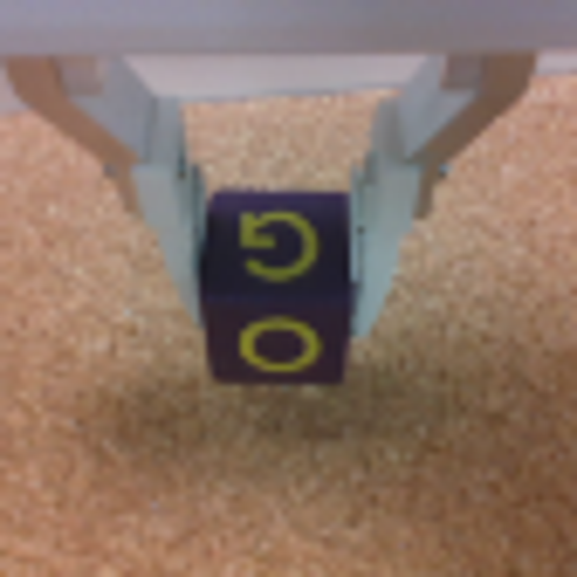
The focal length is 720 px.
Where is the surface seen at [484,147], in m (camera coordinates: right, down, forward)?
(0.078, -0.059, 0.300)

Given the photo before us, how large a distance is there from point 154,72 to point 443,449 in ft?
0.734

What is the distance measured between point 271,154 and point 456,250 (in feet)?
0.304

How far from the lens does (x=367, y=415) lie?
220 millimetres

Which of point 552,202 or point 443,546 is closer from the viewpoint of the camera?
point 443,546

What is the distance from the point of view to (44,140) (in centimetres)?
32.3

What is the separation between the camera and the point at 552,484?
0.202 metres

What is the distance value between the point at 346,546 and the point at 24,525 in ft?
0.296

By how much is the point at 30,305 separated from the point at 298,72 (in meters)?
0.162

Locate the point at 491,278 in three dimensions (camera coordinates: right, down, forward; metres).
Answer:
(0.068, -0.004, 0.253)

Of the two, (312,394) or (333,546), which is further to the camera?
(312,394)

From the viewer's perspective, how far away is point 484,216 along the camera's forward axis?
27.4 centimetres

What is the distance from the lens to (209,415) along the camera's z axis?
0.224 metres

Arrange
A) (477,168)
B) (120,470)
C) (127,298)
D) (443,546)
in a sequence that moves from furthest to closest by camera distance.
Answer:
(477,168)
(127,298)
(120,470)
(443,546)

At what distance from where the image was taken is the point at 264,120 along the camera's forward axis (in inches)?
12.77

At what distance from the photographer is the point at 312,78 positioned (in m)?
0.335

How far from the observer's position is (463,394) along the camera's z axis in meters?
0.223

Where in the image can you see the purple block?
[278, 291]
